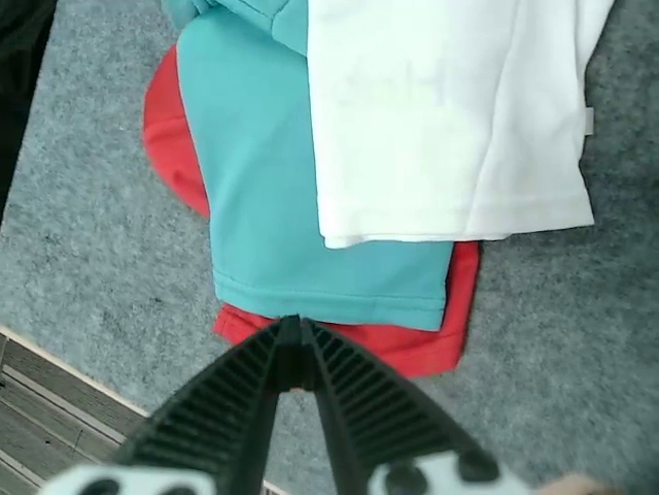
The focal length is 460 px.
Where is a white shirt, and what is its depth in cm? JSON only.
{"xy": [444, 113], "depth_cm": 20.5}
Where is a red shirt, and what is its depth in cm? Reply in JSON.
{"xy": [175, 133], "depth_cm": 28.9}
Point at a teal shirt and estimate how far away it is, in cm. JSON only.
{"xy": [268, 187], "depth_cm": 23.2}
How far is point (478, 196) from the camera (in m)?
0.219
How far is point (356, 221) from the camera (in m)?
0.218
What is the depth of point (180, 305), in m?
0.317
